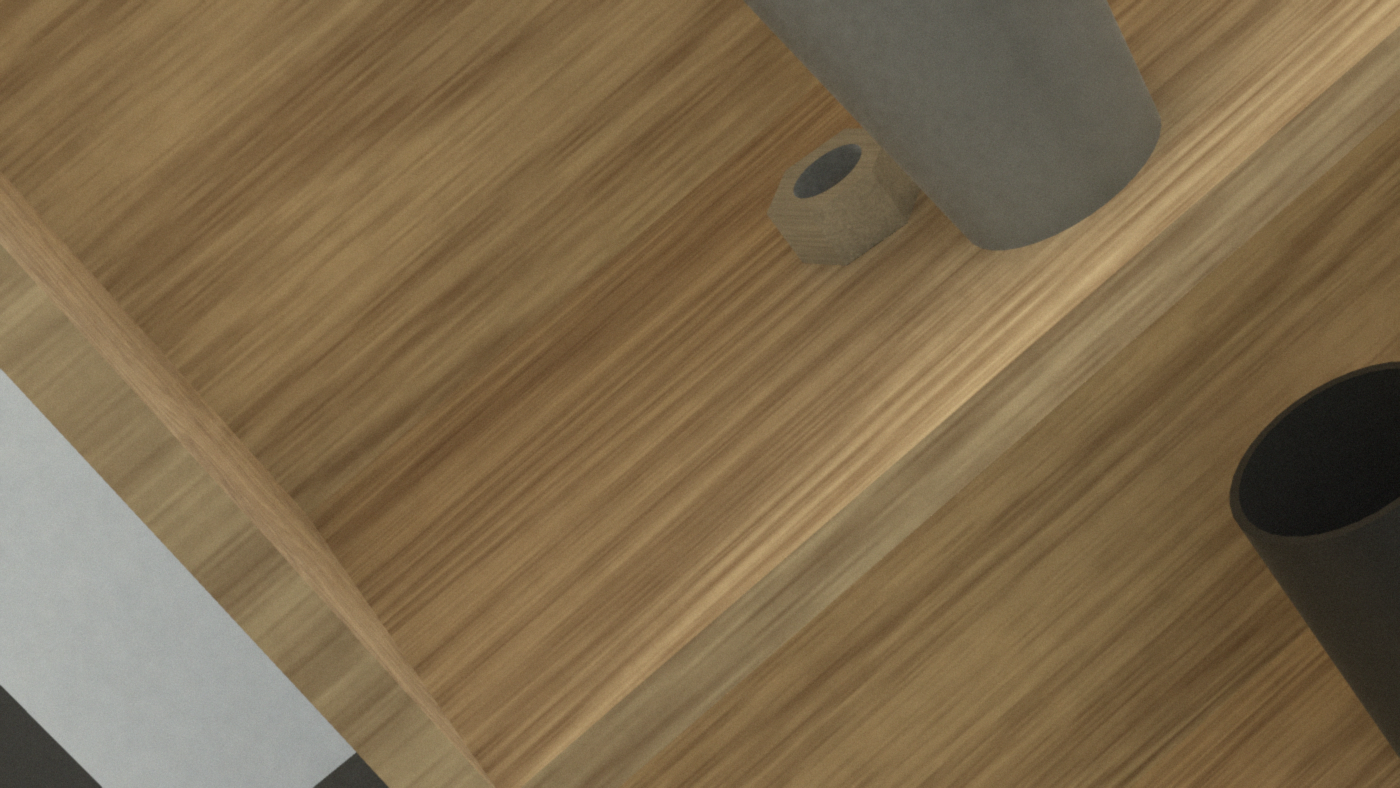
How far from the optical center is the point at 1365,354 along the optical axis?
879mm

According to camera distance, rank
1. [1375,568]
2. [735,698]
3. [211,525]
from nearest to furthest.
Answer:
[211,525] → [1375,568] → [735,698]

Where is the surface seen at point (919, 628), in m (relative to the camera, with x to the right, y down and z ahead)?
(0.066, 0.071, 0.851)

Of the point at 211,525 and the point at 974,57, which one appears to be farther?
the point at 974,57

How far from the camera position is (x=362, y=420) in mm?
772

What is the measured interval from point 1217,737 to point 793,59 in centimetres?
26.3

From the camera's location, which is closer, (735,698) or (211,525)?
(211,525)

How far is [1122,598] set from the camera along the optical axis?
0.873 m

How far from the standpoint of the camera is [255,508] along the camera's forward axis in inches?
23.68

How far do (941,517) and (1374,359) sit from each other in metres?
0.152

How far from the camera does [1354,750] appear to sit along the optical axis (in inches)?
33.24

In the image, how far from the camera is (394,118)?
75.2cm

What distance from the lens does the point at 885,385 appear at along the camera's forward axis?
2.085 feet

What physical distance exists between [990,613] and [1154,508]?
2.42 inches

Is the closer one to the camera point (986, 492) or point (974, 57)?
point (974, 57)

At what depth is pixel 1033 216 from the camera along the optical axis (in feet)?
2.095

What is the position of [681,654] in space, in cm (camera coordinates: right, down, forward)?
(-0.4, 5.6, 60.2)

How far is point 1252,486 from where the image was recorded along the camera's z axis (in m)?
0.801

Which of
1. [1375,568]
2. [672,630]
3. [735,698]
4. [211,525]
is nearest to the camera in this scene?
[211,525]

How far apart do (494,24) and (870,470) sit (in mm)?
206

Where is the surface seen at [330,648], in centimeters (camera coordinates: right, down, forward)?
(-7.5, 5.2, 57.3)

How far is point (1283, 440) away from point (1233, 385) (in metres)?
0.059

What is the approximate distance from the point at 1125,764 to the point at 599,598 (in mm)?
304
